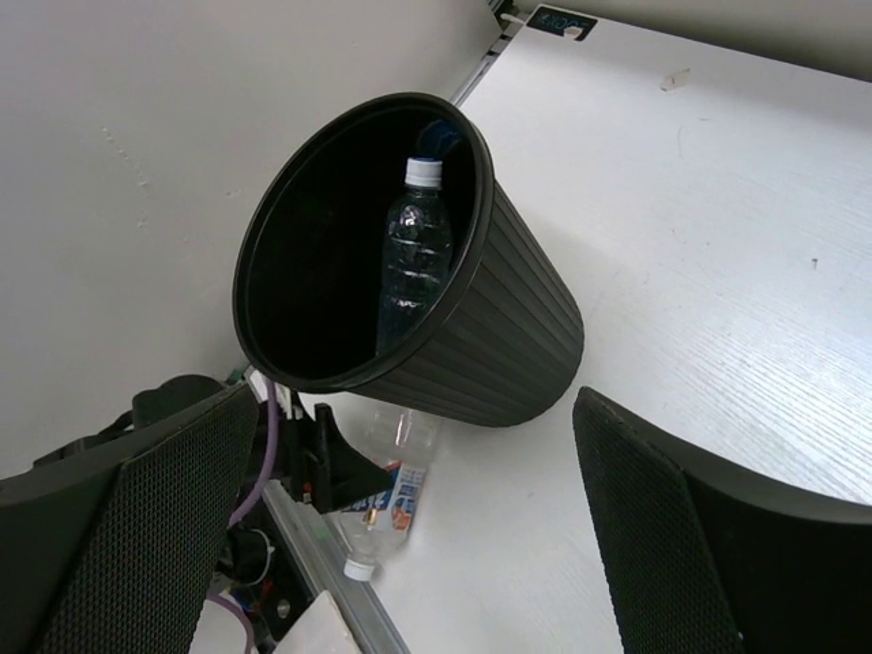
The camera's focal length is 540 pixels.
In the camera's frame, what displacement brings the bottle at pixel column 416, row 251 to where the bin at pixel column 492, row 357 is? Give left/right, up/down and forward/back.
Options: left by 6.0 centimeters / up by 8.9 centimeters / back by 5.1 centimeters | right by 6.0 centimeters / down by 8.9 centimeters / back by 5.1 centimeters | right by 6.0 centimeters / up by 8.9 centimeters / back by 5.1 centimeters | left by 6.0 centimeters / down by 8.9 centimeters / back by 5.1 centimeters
right by 6.0 centimeters / down by 8.9 centimeters / back by 5.1 centimeters
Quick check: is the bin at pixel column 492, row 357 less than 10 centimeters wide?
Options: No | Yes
No
